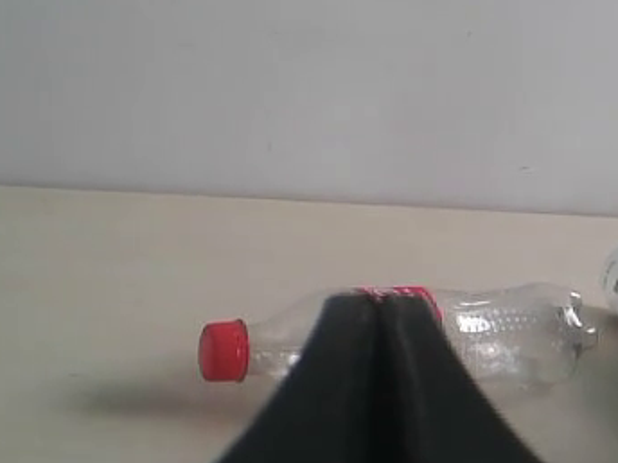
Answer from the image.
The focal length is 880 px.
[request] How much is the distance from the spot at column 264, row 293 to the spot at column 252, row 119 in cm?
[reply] 16.7
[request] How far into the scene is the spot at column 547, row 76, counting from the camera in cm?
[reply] 75.1
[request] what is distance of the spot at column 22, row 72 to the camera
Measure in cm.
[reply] 66.2
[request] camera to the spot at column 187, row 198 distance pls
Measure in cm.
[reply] 73.5
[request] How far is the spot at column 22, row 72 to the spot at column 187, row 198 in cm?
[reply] 16.1
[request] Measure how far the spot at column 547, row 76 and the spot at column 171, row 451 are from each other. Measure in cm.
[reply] 46.4
